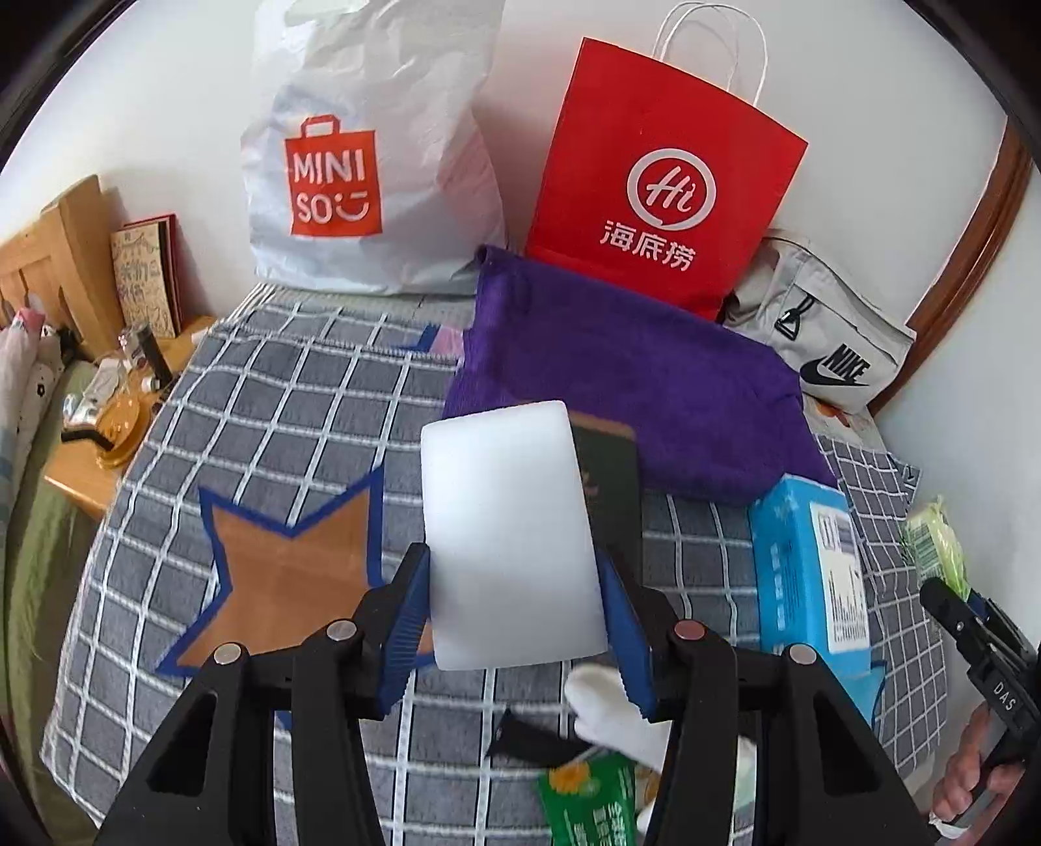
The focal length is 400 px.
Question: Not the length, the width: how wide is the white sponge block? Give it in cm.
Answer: 4.7 cm

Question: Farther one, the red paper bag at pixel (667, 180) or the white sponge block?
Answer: The red paper bag

